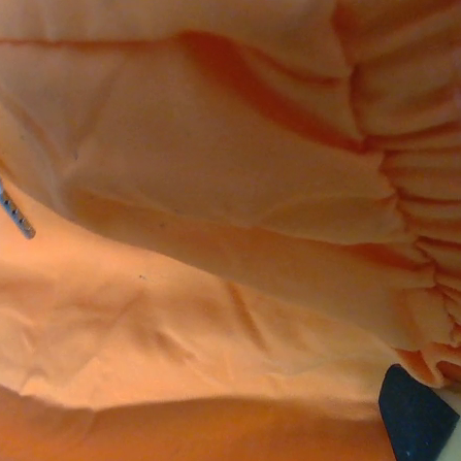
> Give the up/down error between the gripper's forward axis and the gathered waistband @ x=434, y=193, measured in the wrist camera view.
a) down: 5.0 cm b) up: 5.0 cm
b
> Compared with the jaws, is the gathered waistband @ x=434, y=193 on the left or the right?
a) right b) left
a
